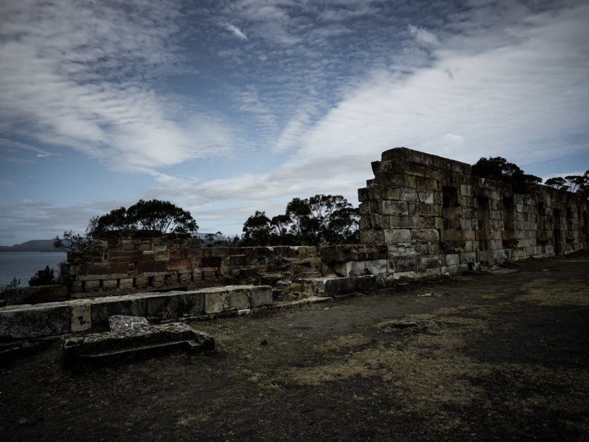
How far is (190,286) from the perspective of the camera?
1195cm

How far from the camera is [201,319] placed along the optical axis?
5414 millimetres

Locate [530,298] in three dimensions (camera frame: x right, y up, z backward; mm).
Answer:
(4392, -1446, -6353)

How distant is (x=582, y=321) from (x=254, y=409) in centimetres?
453

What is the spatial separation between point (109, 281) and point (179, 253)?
7.94ft

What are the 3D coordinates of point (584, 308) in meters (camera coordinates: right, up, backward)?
(4.40, -1.34, -5.20)

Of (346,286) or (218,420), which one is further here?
(346,286)

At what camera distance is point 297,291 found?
7.45 metres

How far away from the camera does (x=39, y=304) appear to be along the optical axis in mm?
4570

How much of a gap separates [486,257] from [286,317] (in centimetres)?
903

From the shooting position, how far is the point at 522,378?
2.81 m

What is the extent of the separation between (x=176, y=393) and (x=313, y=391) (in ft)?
3.79

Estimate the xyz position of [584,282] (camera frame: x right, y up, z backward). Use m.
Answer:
(6.60, -1.40, -7.79)

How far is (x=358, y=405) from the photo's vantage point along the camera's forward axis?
2.49 m

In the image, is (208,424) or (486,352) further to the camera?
(486,352)

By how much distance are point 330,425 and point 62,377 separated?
2.63 m

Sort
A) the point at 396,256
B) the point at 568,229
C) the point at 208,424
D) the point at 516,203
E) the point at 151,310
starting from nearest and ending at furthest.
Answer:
the point at 208,424, the point at 151,310, the point at 396,256, the point at 516,203, the point at 568,229

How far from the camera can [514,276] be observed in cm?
971

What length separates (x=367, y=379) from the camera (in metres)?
2.93

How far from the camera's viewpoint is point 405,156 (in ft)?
29.5

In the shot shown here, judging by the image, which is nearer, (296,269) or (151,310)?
(151,310)

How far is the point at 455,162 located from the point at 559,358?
28.0ft

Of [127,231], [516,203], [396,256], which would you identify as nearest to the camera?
[396,256]
